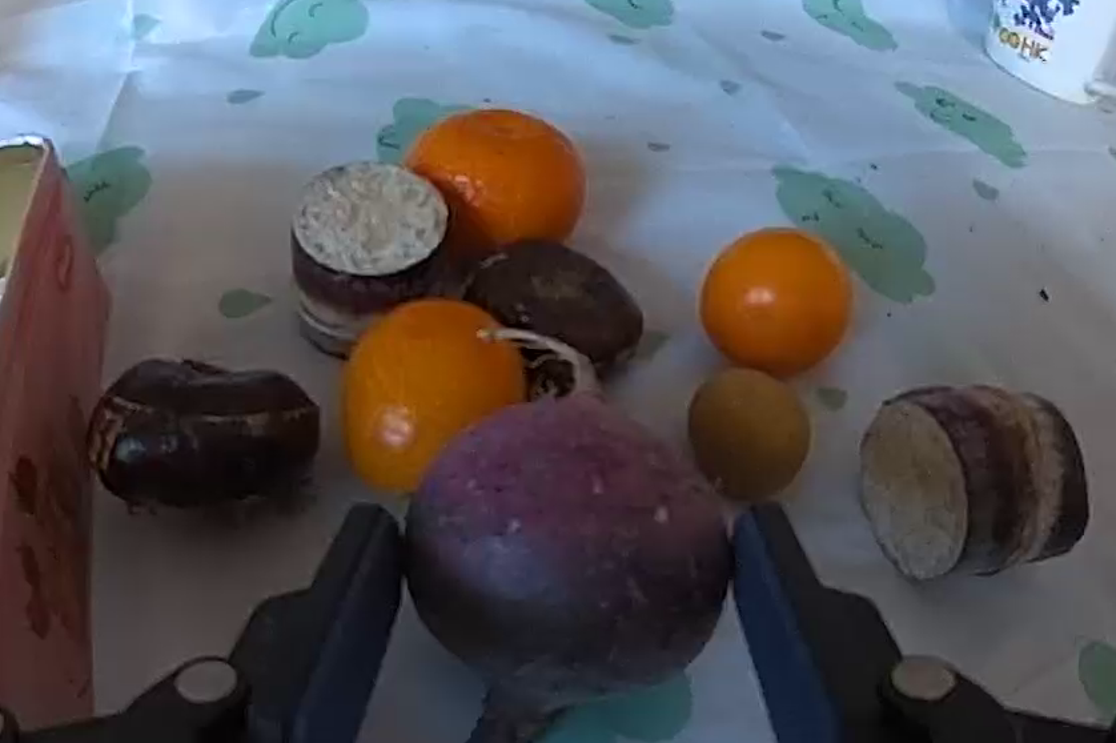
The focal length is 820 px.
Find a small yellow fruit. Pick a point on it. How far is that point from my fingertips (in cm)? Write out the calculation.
Where the fingertips would meet: pixel (564, 529), depth ≈ 13.1 cm
Small yellow fruit: pixel (747, 425), depth ≈ 15.9 cm
Forward = object depth - fingertip depth = 15.9 - 13.1 = 2.8 cm
Right of the fingertips ≈ 3.6 cm
Down from the fingertips ≈ -1.3 cm
Straight-line distance = √(forward² + right² + down²) = √(2.8² + 3.6² + (-1.3)²) = 4.7 cm
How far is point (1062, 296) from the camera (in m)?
0.229
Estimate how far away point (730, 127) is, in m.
0.282
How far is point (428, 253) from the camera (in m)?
0.170
